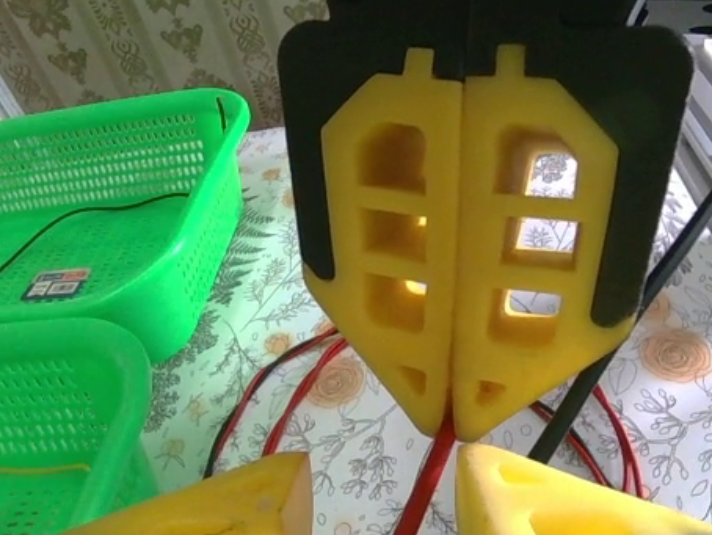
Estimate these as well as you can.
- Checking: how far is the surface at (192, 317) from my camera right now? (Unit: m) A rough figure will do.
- 0.43 m.
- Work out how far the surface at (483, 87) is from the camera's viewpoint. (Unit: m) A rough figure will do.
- 0.07 m.
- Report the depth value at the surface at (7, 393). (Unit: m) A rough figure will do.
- 0.36 m.
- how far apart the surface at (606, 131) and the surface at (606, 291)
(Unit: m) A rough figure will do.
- 0.02 m.
